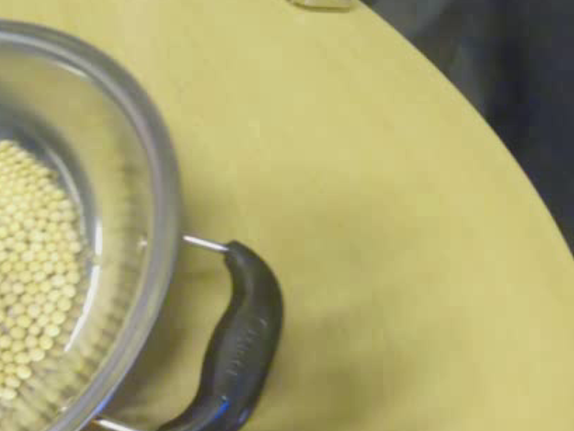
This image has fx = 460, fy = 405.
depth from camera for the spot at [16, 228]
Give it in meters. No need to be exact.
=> 0.19 meters
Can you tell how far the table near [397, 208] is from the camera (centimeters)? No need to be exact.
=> 29 centimeters
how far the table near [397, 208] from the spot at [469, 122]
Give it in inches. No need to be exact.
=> 7 inches
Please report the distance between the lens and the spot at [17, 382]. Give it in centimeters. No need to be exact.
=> 15 centimeters
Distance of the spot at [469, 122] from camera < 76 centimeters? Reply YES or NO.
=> YES
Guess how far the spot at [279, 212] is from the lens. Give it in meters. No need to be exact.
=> 0.26 meters
